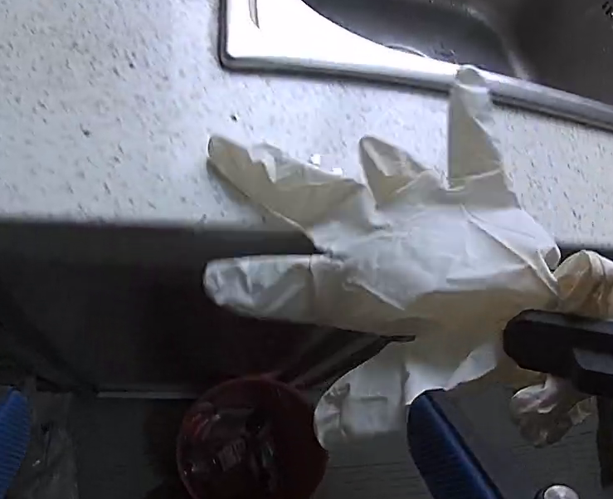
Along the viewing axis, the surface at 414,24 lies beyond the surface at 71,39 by 14.1 inches.
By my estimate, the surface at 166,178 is 8.3 inches from the camera.
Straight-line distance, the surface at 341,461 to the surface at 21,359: 25.3 inches.
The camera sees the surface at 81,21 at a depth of 9.4 inches.
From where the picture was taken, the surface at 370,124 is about 9.8 inches away.
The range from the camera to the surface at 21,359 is 21.7 inches.
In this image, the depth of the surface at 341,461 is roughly 37.1 inches.
